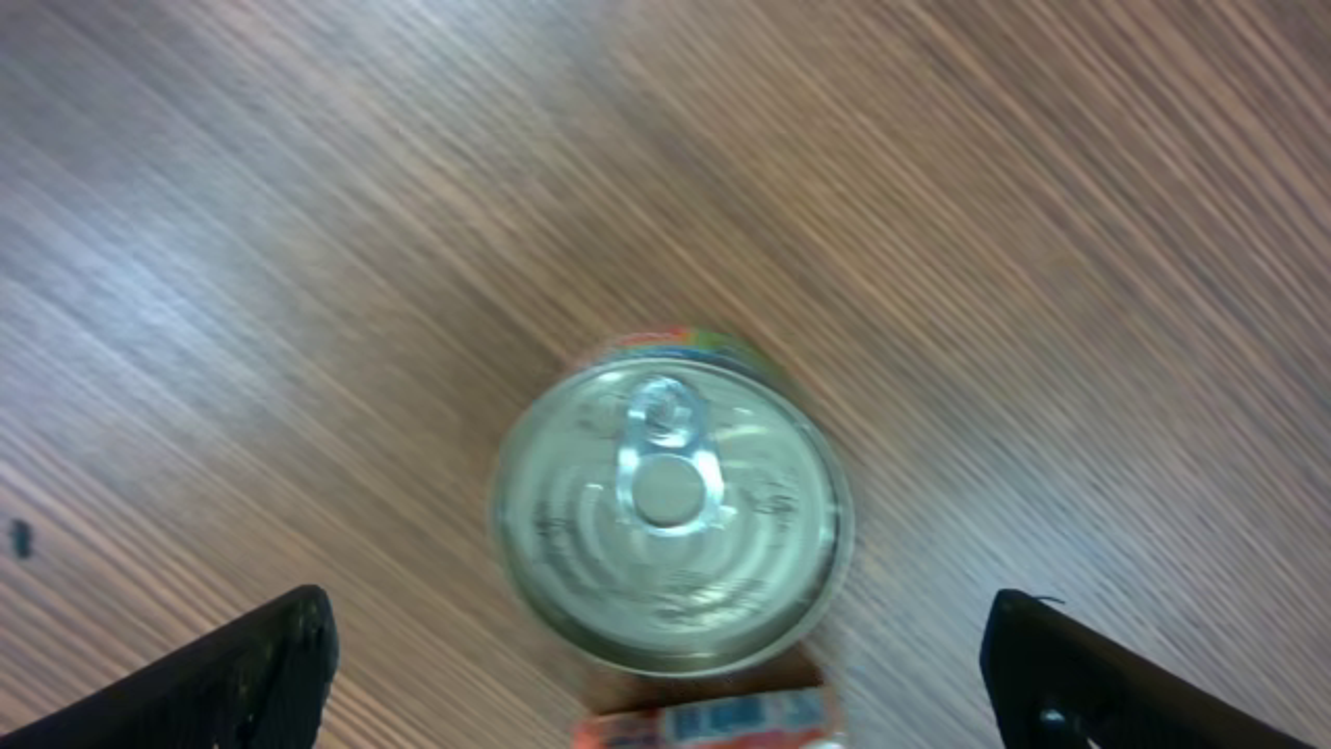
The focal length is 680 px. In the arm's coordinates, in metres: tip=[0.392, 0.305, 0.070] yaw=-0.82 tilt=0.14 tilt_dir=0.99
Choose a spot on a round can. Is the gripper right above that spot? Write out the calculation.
Round can: pixel (672, 512)
Where the gripper would land: (667, 470)
Error right in the image ≈ 0.001 m
Error up in the image ≈ -0.009 m
Image right, in the arm's axes = (cos(yaw), sin(yaw)) = (cos(-0.82), sin(-0.82)) = (0.682, -0.731)
Image up, in the arm's axes = (-sin(yaw), cos(yaw)) = (0.731, 0.682)
Move = error right × image right + error up × image up = 0.001 × (0.682, -0.731) + (-0.009) × (0.731, 0.682) = (-0.006, -0.007) m
Goal = tip + move = (0.392, 0.305) + (-0.006, -0.007) = (0.386, 0.298) m
Distance to move = √((-0.006)² + (-0.007)²) = 0.009 m
Lined up (within 0.02 m)? 0.009 < 0.02, so yes
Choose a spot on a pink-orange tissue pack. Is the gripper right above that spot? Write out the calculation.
Pink-orange tissue pack: pixel (774, 718)
Where the gripper would land: (667, 470)
Error right in the image ≈ 0.029 m
Error up in the image ≈ -0.078 m
Image right, in the arm's axes = (cos(yaw), sin(yaw)) = (cos(-0.82), sin(-0.82)) = (0.682, -0.731)
Image up, in the arm's axes = (-sin(yaw), cos(yaw)) = (0.731, 0.682)
Move = error right × image right + error up × image up = 0.029 × (0.682, -0.731) + (-0.078) × (0.731, 0.682) = (-0.037, -0.074) m
Goal = tip + move = (0.392, 0.305) + (-0.037, -0.074) = (0.355, 0.231) m
Distance to move = √((-0.037)² + (-0.074)²) = 0.083 m
Lined up (within 0.02 m)? 0.083 ≥ 0.02, so no
